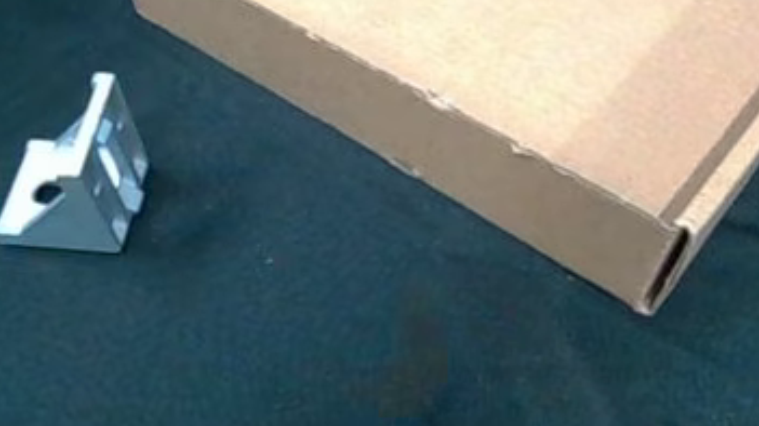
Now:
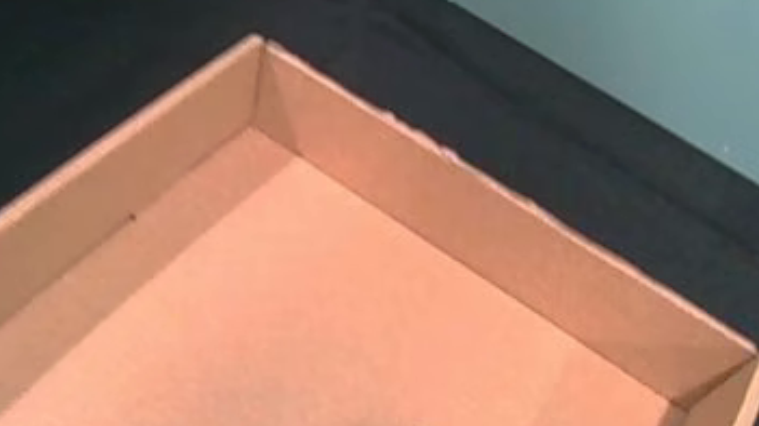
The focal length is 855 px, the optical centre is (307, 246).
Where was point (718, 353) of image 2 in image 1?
out of view
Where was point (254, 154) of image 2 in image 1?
out of view
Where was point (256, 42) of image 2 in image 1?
out of view
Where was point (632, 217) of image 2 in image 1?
out of view
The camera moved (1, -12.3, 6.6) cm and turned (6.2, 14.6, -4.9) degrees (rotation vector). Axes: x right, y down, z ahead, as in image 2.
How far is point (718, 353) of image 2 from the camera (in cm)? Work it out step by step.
Same point in image 1: out of view, so can't triangulate
Depth ≈ 26.7 cm
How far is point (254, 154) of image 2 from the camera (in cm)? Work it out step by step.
Same point in image 1: out of view, so can't triangulate
Depth ≈ 32.0 cm
